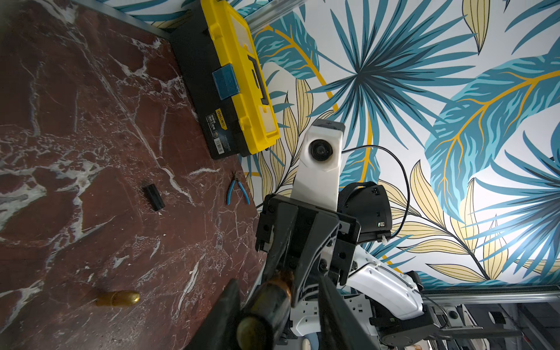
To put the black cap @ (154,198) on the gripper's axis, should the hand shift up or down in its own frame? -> down
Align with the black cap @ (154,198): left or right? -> left
